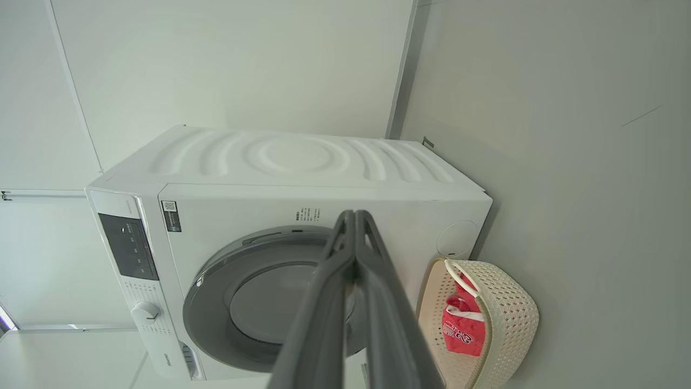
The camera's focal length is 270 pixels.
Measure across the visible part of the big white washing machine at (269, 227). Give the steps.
Physical size ≈ 76.3 cm
Edges: (124, 293), (434, 154)
Apparent size = √((434 − 124)² + (293 − 154)²) = 340 px
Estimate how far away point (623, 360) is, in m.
0.326
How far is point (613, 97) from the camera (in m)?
0.340
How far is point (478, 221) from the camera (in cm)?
54.6
